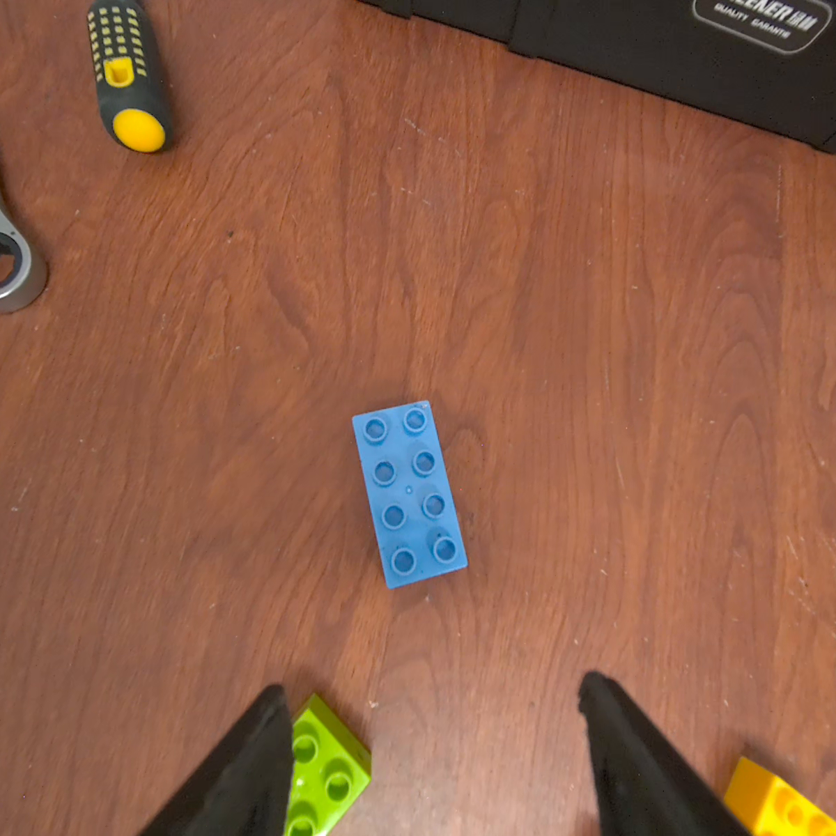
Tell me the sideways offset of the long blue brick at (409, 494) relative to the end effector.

left: 1.5 centimetres

